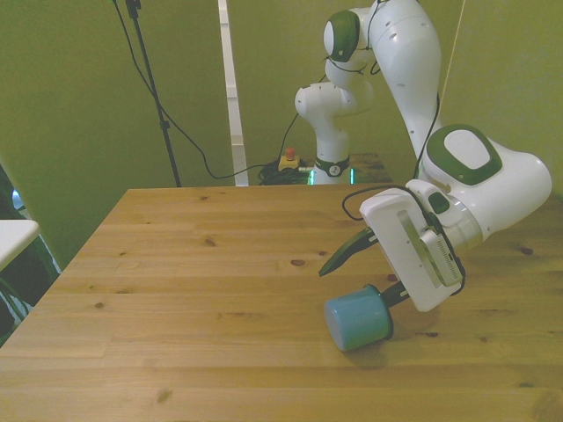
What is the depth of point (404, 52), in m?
0.606
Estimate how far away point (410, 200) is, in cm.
48.1
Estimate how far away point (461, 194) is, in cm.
49.6
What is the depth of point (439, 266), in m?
0.517
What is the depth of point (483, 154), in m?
0.490
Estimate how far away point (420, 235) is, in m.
0.503
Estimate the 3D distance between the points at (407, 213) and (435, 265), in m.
0.095
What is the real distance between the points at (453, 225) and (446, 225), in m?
0.010
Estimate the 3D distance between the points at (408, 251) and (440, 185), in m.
0.128
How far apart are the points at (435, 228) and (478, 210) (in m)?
0.060
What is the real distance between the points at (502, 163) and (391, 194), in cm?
16.8
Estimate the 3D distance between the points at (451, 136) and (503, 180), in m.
0.095
